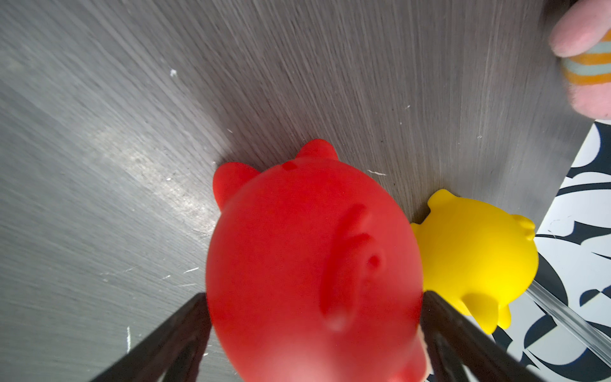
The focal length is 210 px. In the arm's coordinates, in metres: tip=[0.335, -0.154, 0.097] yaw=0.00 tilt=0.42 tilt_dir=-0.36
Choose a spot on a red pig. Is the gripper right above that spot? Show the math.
Red pig: pixel (315, 267)
Where the gripper would land: (267, 193)
Offset right in the picture ≈ -0.001 m
Offset up in the picture ≈ 0.035 m, ignoring height (the point only appears below the landing spot because of the viewpoint)
Picture right, in the arm's axes = (cos(yaw), sin(yaw)) = (cos(0.00), sin(0.00)) = (1.000, 0.000)
Picture up, in the arm's axes = (-sin(yaw), cos(yaw)) = (0.000, 1.000)
Move = offset right × picture right + offset up × picture up = -0.001 × (1.000, 0.000) + 0.035 × (0.000, 1.000) = (-0.001, 0.035) m
New position = tip + move = (0.335, -0.154) + (-0.001, 0.035) = (0.334, -0.119) m
Distance to move = √((-0.001)² + 0.035²) = 0.035 m
Lined up (within 0.02 m)? 0.035 ≥ 0.02, so no
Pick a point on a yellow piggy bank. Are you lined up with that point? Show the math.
Yellow piggy bank: pixel (478, 250)
Where the gripper would land: (267, 193)
Offset right in the picture ≈ 0.167 m
Offset up in the picture ≈ -0.060 m
Picture right, in the arm's axes = (cos(yaw), sin(yaw)) = (cos(0.00), sin(0.00)) = (1.000, 0.000)
Picture up, in the arm's axes = (-sin(yaw), cos(yaw)) = (0.000, 1.000)
Move = offset right × picture right + offset up × picture up = 0.167 × (1.000, 0.000) + (-0.060) × (0.000, 1.000) = (0.167, -0.060) m
New position = tip + move = (0.335, -0.154) + (0.167, -0.060) = (0.502, -0.214) m
Distance to move = √(0.167² + (-0.060)²) = 0.177 m
Lined up (within 0.02 m)? 0.177 ≥ 0.02, so no
